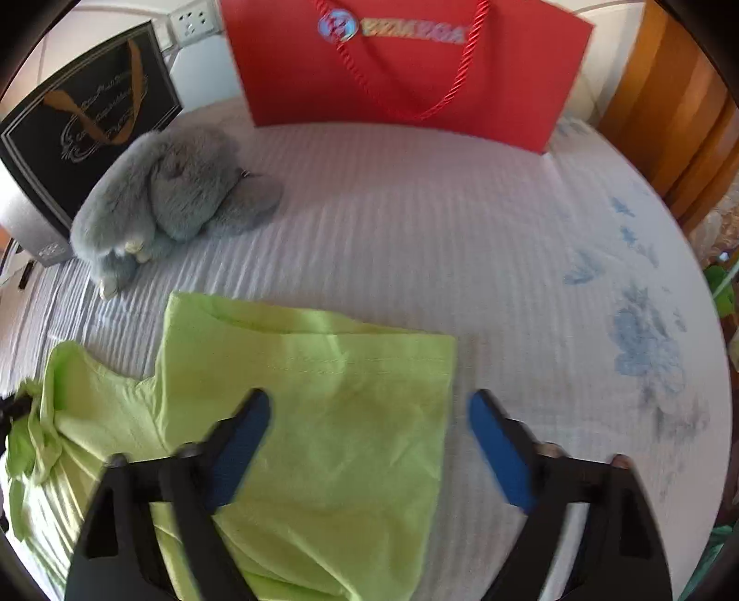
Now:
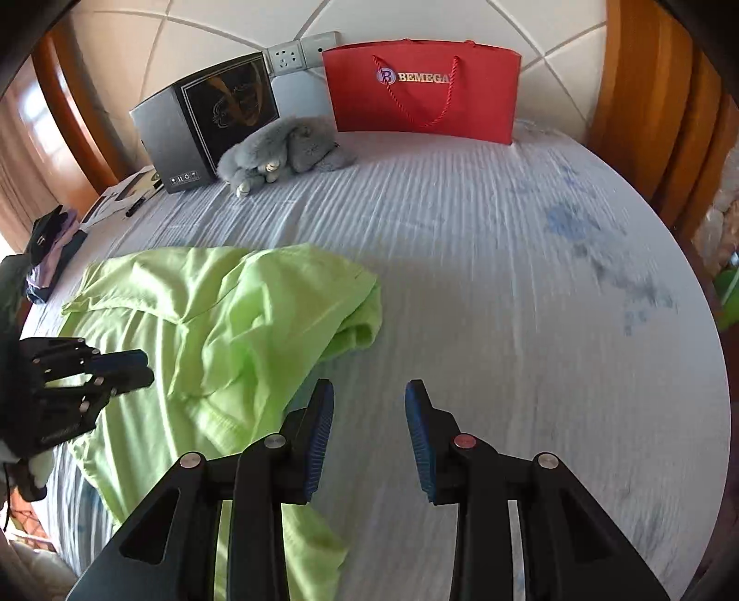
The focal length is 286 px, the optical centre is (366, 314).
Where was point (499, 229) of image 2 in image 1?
[559, 395]
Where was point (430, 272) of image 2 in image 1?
[447, 522]
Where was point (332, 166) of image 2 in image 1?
[235, 227]
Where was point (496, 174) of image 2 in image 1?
[543, 235]
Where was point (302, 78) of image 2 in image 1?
[215, 45]
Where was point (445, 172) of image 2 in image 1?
[461, 236]
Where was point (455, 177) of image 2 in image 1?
[480, 250]
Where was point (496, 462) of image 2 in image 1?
on the gripper
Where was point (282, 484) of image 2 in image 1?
on the gripper
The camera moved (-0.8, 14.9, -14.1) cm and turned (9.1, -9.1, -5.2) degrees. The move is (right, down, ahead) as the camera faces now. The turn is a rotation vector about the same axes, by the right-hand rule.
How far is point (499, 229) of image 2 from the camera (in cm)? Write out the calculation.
In image 1: (559, 395)
Lens distortion: too large to triangulate
Depth by eye: about 23.7 cm
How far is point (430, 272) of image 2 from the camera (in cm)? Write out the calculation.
In image 1: (447, 522)
Lens distortion: too large to triangulate
Depth by eye: about 22.1 cm
